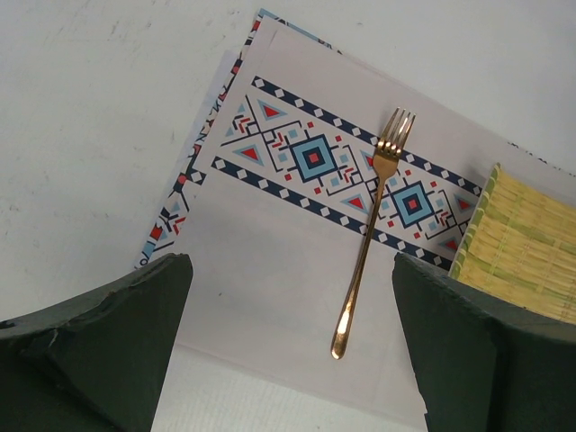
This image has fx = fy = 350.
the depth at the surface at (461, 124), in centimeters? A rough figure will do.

around 34 centimeters

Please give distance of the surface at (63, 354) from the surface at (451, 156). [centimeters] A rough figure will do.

around 34 centimeters

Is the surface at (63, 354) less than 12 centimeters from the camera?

yes

